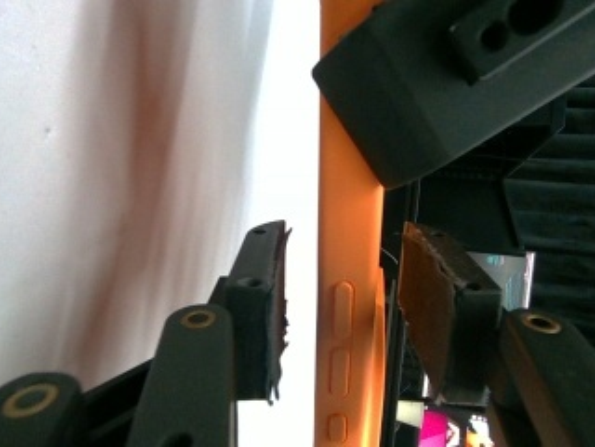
Depth to point [142, 289], please.
Options: 42.4cm | 12.9cm | 23.3cm
12.9cm
Depth to point [488, 263], please.
Options: 212.9cm | 326.9cm | 138.7cm
138.7cm
Depth to point [136, 358], please.
Options: 12.9cm | 6.8cm
12.9cm
Depth to point [255, 362], please.
Options: 7.5cm | 12.3cm
7.5cm
Depth to point [296, 25], please.
Options: 73.2cm | 14.0cm | 24.3cm | 42.2cm
24.3cm
Depth to point [212, 373], please.
Options: 5.5cm | 8.6cm
5.5cm
